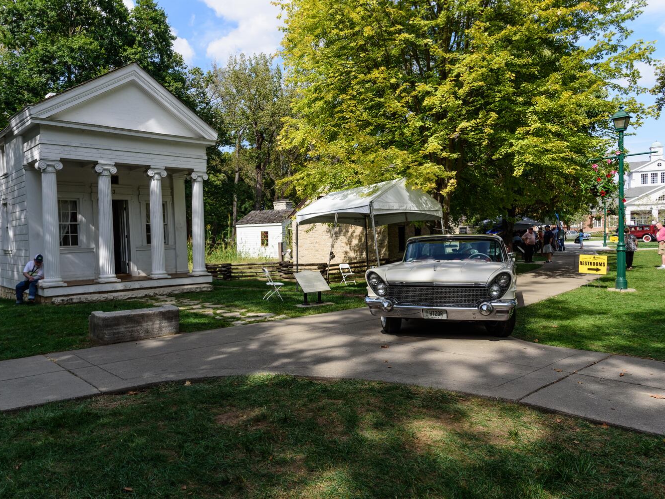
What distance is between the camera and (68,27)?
1105 inches

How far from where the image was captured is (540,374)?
544 cm

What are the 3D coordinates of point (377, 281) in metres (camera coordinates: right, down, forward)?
(0.74, 0.52, 7.81)

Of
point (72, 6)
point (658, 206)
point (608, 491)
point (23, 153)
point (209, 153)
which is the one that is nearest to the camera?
point (608, 491)

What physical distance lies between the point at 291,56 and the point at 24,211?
9.65 m

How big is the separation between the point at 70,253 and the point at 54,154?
3.26 m

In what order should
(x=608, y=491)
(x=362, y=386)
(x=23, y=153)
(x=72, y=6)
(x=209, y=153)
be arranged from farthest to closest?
(x=209, y=153) > (x=72, y=6) > (x=23, y=153) > (x=362, y=386) > (x=608, y=491)

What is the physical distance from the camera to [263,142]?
45.3 meters

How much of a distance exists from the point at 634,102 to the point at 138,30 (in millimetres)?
27177

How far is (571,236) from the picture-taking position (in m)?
71.5

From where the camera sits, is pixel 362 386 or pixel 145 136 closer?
pixel 362 386

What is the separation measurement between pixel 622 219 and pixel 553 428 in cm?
1132

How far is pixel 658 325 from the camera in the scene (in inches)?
328

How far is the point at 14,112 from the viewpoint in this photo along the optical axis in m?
25.4

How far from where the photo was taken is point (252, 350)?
6910mm

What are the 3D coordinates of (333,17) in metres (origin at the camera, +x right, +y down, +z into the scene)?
(0.02, -7.07, 14.44)

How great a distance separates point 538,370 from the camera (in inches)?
222

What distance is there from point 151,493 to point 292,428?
1260 mm

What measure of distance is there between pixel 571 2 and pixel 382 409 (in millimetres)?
15823

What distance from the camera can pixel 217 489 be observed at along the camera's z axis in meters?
2.97

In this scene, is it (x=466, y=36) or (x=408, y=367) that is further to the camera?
(x=466, y=36)

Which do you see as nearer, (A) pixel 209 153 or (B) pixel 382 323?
(B) pixel 382 323

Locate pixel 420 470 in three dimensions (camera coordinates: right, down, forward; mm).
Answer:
(588, 1475, 3180)
